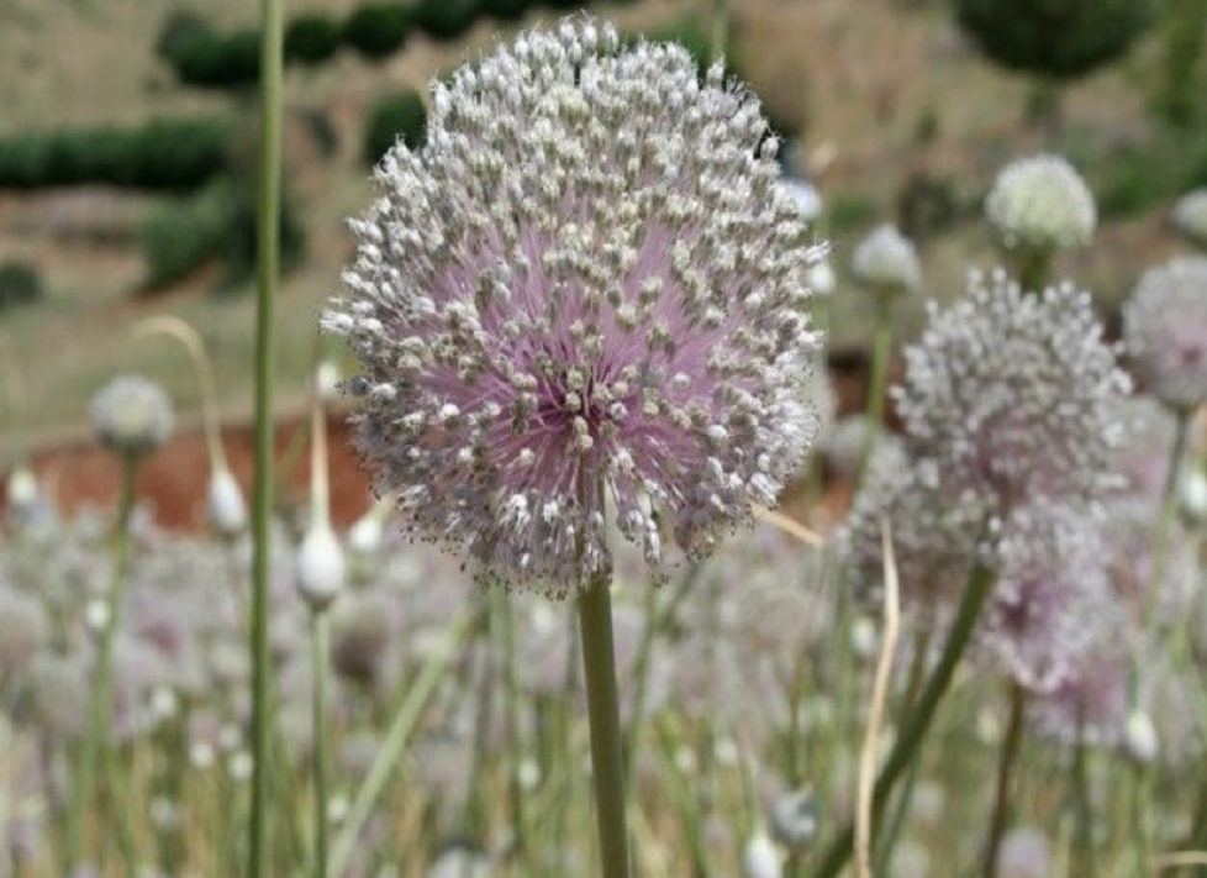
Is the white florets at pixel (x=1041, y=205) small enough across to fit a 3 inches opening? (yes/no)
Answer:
yes
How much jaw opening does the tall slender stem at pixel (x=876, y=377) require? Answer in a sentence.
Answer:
The real-world width of the tall slender stem at pixel (x=876, y=377) is close to 0.3 inches.
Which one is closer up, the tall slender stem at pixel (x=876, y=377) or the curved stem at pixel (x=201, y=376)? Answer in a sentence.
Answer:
Measured from the camera, the closer of the tall slender stem at pixel (x=876, y=377) and the curved stem at pixel (x=201, y=376) is the curved stem.
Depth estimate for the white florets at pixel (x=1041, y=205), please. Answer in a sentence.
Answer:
Along the camera's viewing axis, the white florets at pixel (x=1041, y=205) is 41.7 inches out.
